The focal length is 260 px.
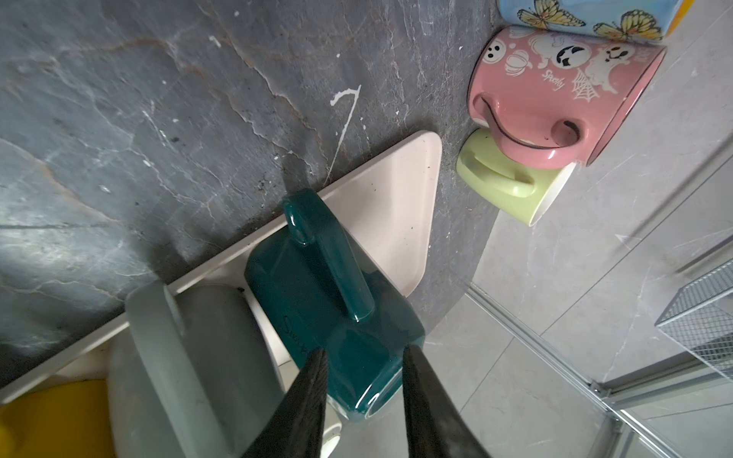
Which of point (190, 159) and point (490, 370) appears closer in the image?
point (190, 159)

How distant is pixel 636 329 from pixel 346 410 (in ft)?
2.34

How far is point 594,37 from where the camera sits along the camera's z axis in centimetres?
19.3

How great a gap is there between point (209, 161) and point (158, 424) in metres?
0.12

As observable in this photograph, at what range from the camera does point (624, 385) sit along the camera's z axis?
62.1 cm

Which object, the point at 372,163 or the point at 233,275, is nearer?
the point at 233,275

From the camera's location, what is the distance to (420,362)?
0.08 m

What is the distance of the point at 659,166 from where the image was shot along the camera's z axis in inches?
15.00

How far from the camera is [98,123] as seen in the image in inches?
3.91

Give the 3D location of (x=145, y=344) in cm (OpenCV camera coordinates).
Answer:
(-9.0, 4.8, 10.4)

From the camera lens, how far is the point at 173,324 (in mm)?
110

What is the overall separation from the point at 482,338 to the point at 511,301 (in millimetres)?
144

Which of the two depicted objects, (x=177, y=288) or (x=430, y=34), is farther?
(x=430, y=34)

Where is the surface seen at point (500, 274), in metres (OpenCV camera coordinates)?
(0.400, 0.161, 0.766)

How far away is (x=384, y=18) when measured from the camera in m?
0.16

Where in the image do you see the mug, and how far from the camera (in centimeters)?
(317, 286), 14.9 centimeters

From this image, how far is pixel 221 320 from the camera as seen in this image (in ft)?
0.50

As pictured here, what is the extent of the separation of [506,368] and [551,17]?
0.85 metres
